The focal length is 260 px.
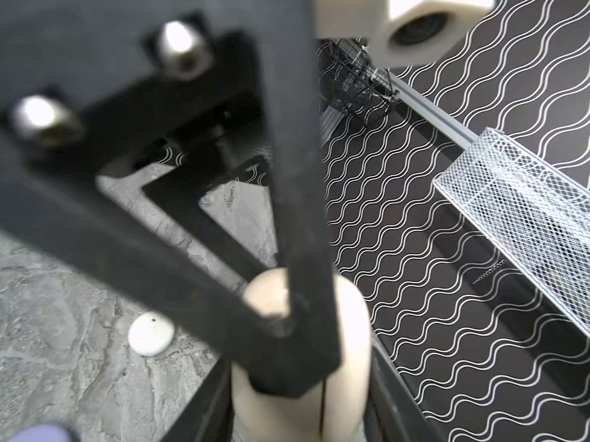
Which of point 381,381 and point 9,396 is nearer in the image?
point 381,381

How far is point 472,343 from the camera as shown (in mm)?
478

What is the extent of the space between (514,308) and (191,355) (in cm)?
52.7

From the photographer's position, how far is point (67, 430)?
0.772ft

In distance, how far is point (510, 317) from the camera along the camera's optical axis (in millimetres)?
442

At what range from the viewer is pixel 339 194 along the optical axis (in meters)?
0.726

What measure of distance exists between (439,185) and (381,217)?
22.8 cm

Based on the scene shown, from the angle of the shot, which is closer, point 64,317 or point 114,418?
point 114,418

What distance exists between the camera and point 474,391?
0.469m

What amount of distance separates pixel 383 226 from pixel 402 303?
0.559ft

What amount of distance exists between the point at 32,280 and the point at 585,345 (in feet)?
2.452

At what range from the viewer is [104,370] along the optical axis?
278 mm

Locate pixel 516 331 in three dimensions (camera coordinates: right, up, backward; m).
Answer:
(0.381, -0.178, -0.436)

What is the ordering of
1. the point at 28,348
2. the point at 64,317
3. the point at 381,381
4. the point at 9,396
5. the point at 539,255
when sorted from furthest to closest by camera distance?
1. the point at 539,255
2. the point at 64,317
3. the point at 28,348
4. the point at 9,396
5. the point at 381,381

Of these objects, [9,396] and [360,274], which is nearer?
[9,396]

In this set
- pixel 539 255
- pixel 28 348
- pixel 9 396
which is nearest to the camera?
pixel 9 396

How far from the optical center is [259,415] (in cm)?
7.5

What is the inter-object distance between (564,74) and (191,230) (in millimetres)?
625

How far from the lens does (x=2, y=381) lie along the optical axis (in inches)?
9.21

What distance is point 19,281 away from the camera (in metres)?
0.287

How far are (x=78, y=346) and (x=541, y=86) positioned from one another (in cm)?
76.3

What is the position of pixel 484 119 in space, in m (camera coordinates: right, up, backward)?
(0.371, 0.187, -0.491)

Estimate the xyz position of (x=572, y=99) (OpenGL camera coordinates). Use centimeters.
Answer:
(45.4, 18.7, -40.8)
